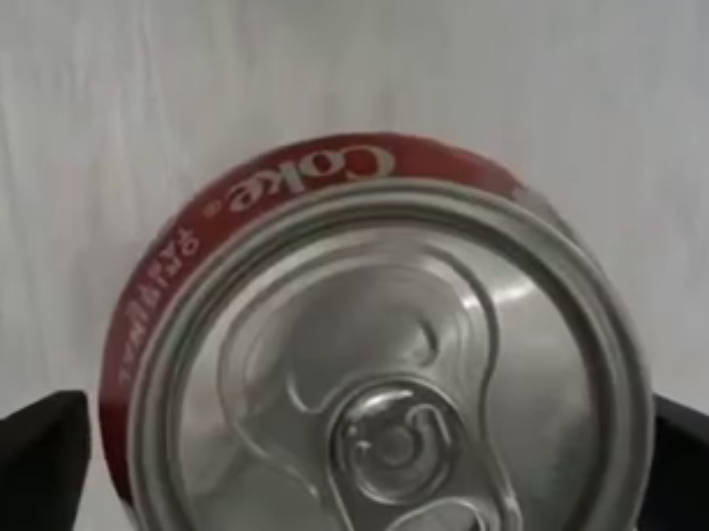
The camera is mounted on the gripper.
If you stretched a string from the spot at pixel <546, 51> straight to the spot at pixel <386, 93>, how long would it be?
~4 cm
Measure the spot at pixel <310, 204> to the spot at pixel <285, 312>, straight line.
~1 cm
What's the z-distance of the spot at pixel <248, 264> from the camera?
~8 cm
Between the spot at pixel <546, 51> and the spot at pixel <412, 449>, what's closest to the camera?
the spot at pixel <412, 449>
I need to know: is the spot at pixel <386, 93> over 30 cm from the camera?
no
